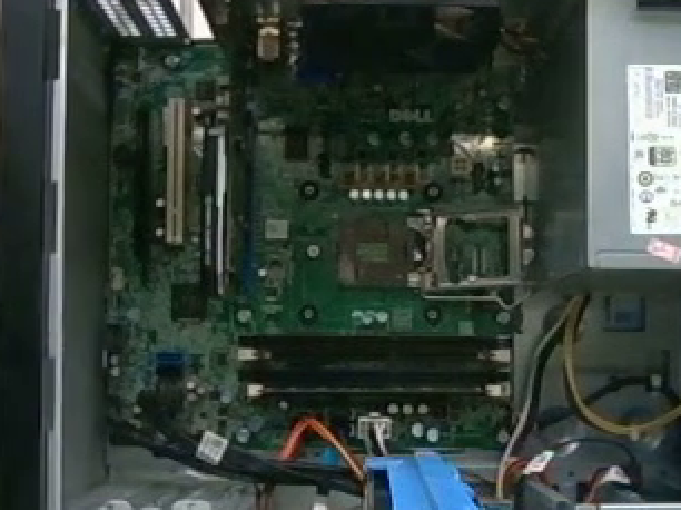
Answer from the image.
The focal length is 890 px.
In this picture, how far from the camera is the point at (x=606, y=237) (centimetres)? About 39.5 cm
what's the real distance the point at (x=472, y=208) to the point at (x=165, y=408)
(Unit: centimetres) About 21.9 cm
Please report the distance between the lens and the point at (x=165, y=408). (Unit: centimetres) About 51.9 cm
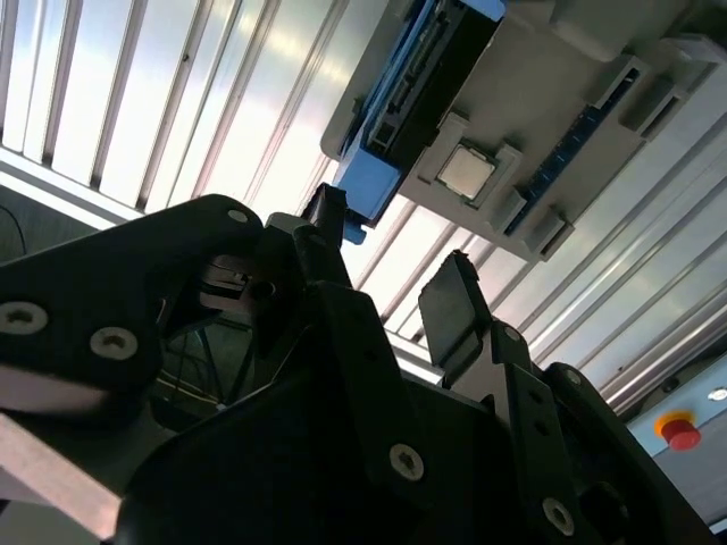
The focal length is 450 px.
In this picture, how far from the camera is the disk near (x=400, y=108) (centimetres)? About 18.3 cm
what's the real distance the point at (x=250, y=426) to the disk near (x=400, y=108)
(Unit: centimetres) About 15.0 cm
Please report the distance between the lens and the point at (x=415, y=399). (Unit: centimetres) About 8.8 cm
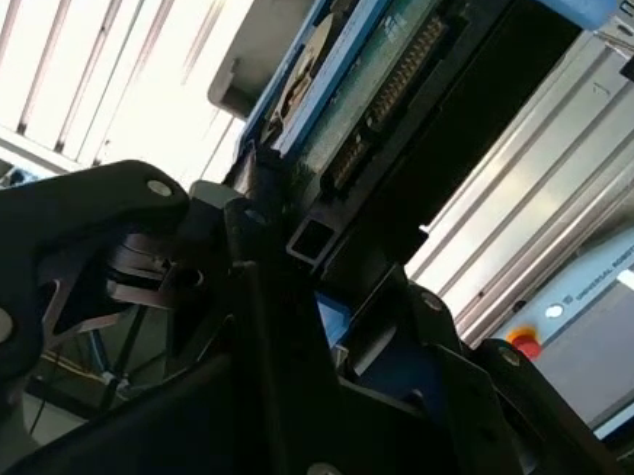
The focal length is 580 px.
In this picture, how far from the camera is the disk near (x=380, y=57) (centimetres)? About 12.5 cm
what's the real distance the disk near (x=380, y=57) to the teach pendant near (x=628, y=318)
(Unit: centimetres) About 62.2 cm
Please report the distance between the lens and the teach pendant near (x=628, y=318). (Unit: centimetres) About 64.2 cm
